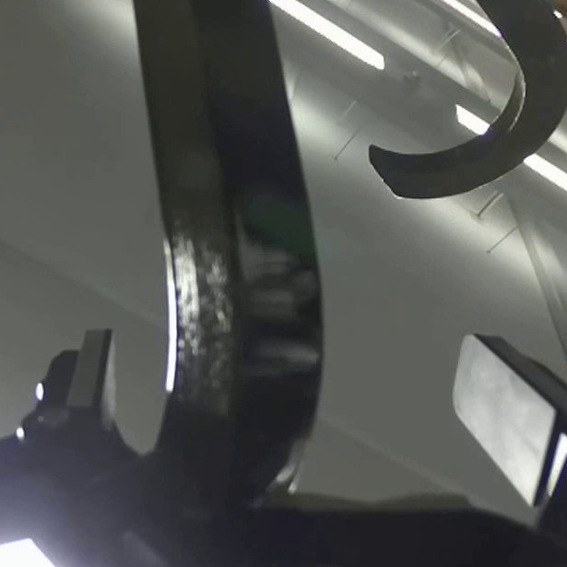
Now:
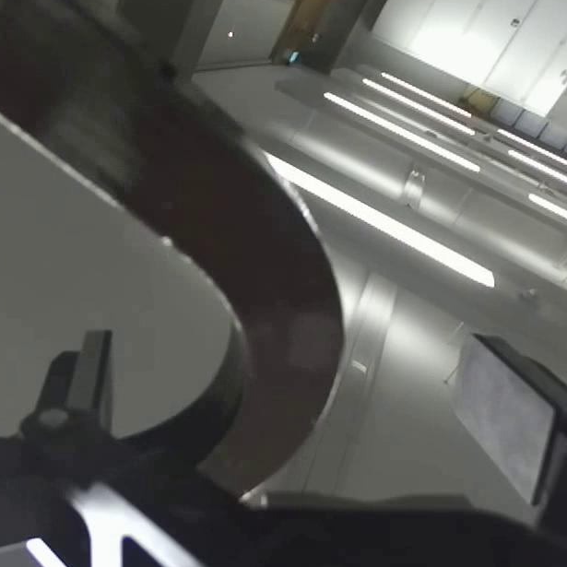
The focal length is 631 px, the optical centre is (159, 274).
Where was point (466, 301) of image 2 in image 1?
[358, 80]
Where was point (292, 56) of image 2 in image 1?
out of view
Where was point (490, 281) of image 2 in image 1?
[380, 64]
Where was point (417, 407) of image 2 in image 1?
[311, 179]
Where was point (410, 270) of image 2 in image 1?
[314, 53]
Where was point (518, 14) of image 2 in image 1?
out of view
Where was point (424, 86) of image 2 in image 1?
out of view
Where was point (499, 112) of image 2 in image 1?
out of view
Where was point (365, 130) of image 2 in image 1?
out of view
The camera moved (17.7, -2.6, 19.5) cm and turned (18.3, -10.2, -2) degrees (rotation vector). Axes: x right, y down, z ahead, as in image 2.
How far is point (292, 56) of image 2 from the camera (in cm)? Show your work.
Same point in image 1: out of view, so can't triangulate
Depth ≈ 748.4 cm
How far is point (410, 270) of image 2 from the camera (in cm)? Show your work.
Same point in image 1: (314, 53)
Lens distortion: small
Without the rotation = (314, 53) rotated by (-18.3, 10.2, 2) degrees = (432, 264)
Disparity in x = 432 - 410 = 22 px
Pixels from centre = 432 - 159 = 273 px
Depth = (focal length × move right - pixels from centre × move ahead) / disparity = (631 × 17.7 - 273 × 19.5) / 22 = (11168.7 - 5323.5) / 22 = 5845.2 / 22 = 265.7 cm
